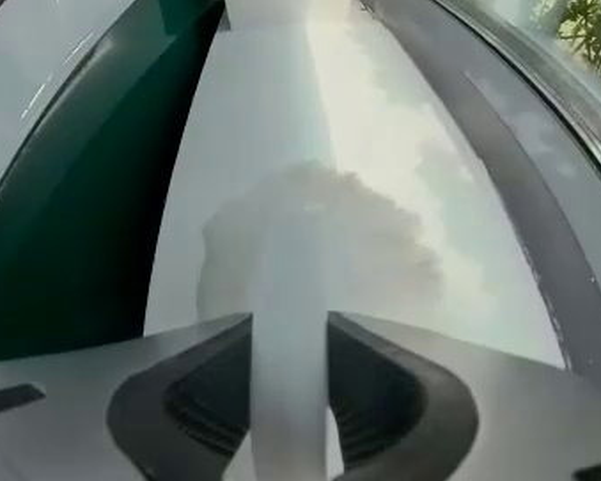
How far off is the spot at pixel [105, 368] from whoever took this picture? A rough figure will do. Answer: The range from the camera to the spot at pixel [105, 368] is 6 centimeters.
Is the spot at pixel [158, 268] or the spot at pixel [296, 7] the nearer one? Answer: From the camera's viewpoint, the closer of the spot at pixel [158, 268] and the spot at pixel [296, 7] is the spot at pixel [158, 268].
Give me the range from the camera to the spot at pixel [257, 18]. A rough figure will do. Answer: The spot at pixel [257, 18] has a depth from the camera of 33 centimeters.
how far is the spot at pixel [158, 268] from the spot at pixel [105, 368] in real life
A rough figure will do. Answer: The direct distance between the spot at pixel [105, 368] and the spot at pixel [158, 268] works out to 14 centimeters.
